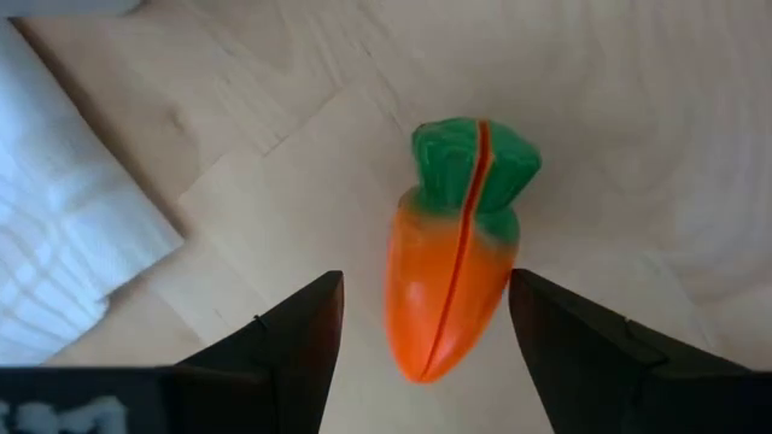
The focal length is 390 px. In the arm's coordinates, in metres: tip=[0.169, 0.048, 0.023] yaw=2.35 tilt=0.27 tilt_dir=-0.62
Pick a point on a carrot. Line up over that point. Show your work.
Carrot: pixel (458, 246)
Going straight down, the gripper lands at: (425, 283)
Error right in the picture: about 0.008 m
Error up in the picture: about 0.014 m
Picture right, in the arm's axes = (cos(yaw), sin(yaw)) = (cos(2.35), sin(2.35)) = (-0.703, 0.711)
Picture up, in the arm's axes = (-sin(yaw), cos(yaw)) = (-0.711, -0.703)
Move = error right * picture right + error up * picture up = 0.008 * (-0.703, 0.711) + 0.014 * (-0.711, -0.703) = (-0.016, -0.004) m
Goal = tip + move = (0.169, 0.048) + (-0.016, -0.004) = (0.153, 0.044) m
Length of the move = sqrt((-0.016)^2 + (-0.004)^2) = 0.016 m
Lined up before moving (within 0.02 m)? 0.016 < 0.02, so yes
